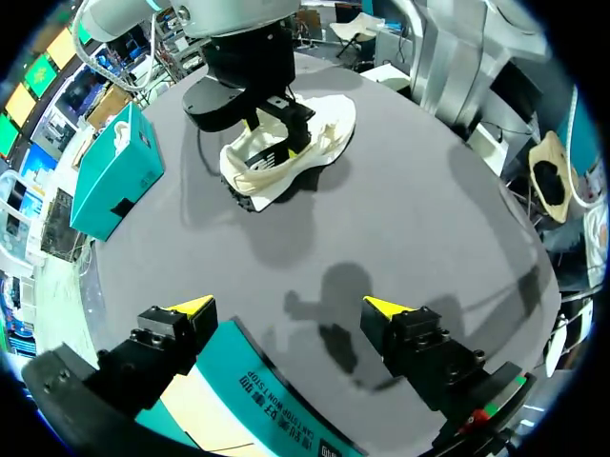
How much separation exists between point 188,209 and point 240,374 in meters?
0.321

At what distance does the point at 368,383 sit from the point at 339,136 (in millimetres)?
411

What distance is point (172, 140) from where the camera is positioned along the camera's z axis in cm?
46.9

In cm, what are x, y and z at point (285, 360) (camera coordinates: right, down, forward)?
(-1.9, 19.9, 25.5)

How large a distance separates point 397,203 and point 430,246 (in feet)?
0.300

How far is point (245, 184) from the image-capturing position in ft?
0.988

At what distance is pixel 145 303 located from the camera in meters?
0.315

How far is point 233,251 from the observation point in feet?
1.066

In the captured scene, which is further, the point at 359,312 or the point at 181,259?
the point at 181,259

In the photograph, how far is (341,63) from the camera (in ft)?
5.057

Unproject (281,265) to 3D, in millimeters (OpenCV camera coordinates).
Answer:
(-26, 57, 306)

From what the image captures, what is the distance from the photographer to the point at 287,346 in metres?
0.263

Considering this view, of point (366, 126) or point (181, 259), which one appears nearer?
point (181, 259)

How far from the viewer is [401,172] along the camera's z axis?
1.075 feet

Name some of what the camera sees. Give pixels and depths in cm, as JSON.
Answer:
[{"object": "shoe", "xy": [329, 143], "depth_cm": 32.4}]

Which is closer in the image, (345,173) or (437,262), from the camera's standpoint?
(437,262)

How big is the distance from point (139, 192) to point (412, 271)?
2.040 feet

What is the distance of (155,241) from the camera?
1.177 feet
